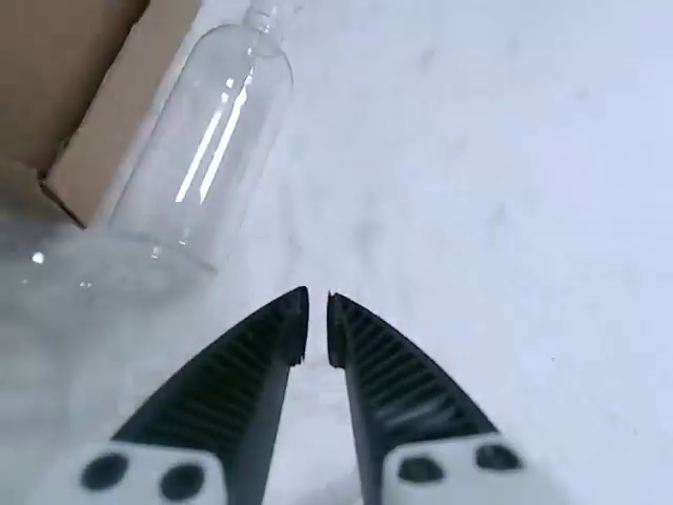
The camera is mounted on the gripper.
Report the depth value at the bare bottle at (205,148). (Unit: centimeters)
20.9 centimeters
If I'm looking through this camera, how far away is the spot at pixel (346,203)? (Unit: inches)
8.6 inches
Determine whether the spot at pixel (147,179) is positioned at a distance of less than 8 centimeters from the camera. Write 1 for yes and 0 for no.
0
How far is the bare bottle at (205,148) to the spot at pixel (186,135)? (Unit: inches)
0.4 inches
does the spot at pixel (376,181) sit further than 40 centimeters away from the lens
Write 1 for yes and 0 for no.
0
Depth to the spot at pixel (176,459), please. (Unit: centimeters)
7.4 centimeters
